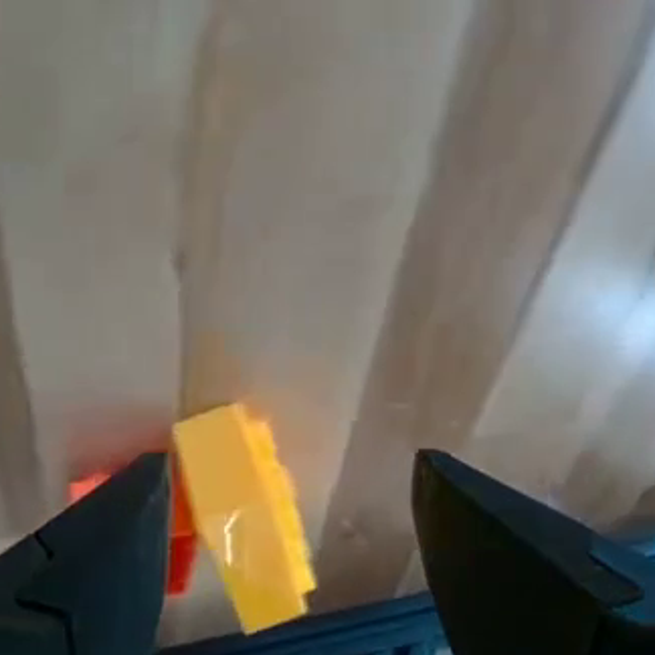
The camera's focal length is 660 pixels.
does the yellow block fall within 3 centimeters of gripper tips
Reply YES or NO.

NO

